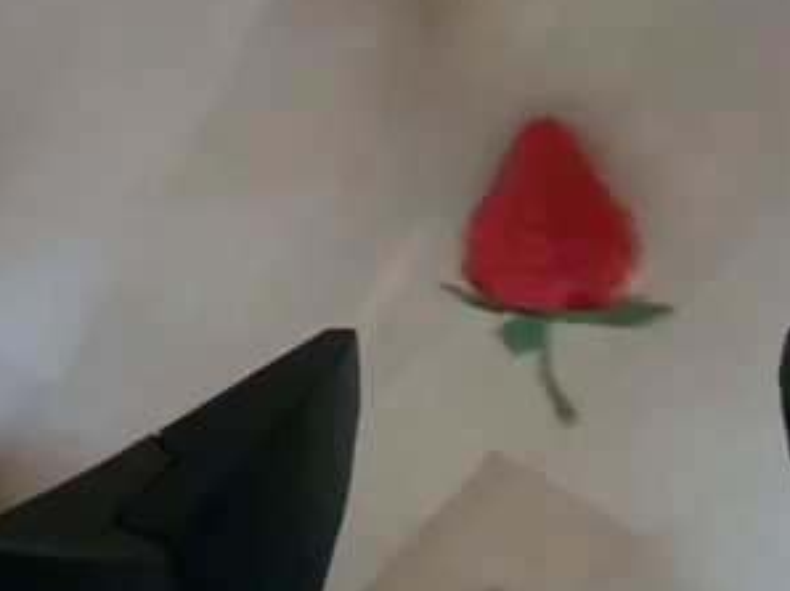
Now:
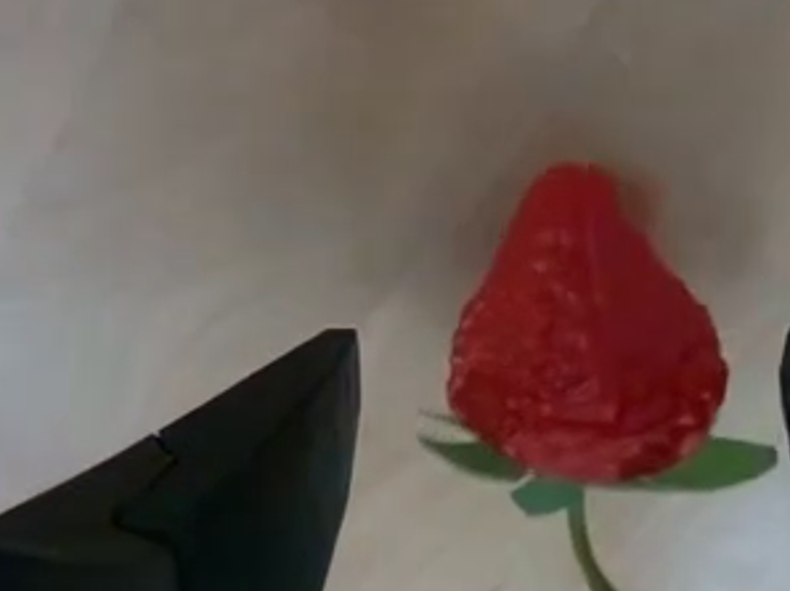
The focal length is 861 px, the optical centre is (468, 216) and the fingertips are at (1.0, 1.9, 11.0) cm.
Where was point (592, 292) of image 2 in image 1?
[552, 196]
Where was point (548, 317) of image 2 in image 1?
[523, 212]
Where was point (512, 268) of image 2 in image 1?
[504, 182]
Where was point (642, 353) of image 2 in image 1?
[582, 233]
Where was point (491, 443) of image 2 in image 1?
[485, 292]
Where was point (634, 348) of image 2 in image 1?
[577, 230]
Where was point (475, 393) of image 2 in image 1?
[476, 259]
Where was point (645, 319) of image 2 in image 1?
[585, 212]
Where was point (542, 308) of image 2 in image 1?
[520, 206]
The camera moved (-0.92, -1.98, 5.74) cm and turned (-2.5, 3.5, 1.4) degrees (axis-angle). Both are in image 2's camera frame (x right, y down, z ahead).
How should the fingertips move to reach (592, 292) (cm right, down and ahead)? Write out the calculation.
Same point in image 1: (552, 196)
Lens distortion: small
Corrected for the turn = (552, 196) rotated by (2.5, -3.5, -1.4) degrees = (498, 157)
Disparity in y = 157 − 292 = -135 px
Pixels from centre = 157 − 216 = -59 px
Depth = (focal length × move down − pixels from centre × move ahead) / disparity = (861 × (-1.98) − (-59) × 5.74) / (-135) = (-1704.78 − (-338.66)) / (-135) = -1366.12 / (-135) = 10.1 cm
Right of the camera = (x − centre x) × depth / focal length = (592 − 468) × 10.1 / 861 = 1.5 cm
Down from the camera = (y − centre y) × depth / focal length = (292 − 216) × 10.1 / 861 = 0.9 cm
Offset = (right, down, depth) − fingertips = (1.5, 0.9, 10.1) − (1.0, 1.9, 11.0) = (0.5, -1.0, -0.9) cm
If I closed now, would that point be between the fingertips? maybe
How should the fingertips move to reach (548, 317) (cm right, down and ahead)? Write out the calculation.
Same point in image 1: (523, 212)
Lens distortion: small
Corrected for the turn = (523, 212) rotated by (2.5, -3.5, -1.4) degrees = (470, 174)
Disparity in y = 174 − 317 = -143 px
Pixels from centre = 174 − 216 = -42 px
Depth = (focal length × move down − pixels from centre × move ahead) / disparity = (861 × (-1.98) − (-42) × 5.74) / (-143) = (-1704.78 − (-241.08)) / (-143) = -1463.7 / (-143) = 10.2 cm
Right of the camera = (x − centre x) × depth / focal length = (548 − 468) × 10.2 / 861 = 0.9 cm
Down from the camera = (y − centre y) × depth / focal length = (317 − 216) × 10.2 / 861 = 1.2 cm
Offset = (right, down, depth) − fingertips = (0.9, 1.2, 10.2) − (1.0, 1.9, 11.0) = (-0.1, -0.7, -0.8) cm
If I closed now, would that point be between the fingertips? yes
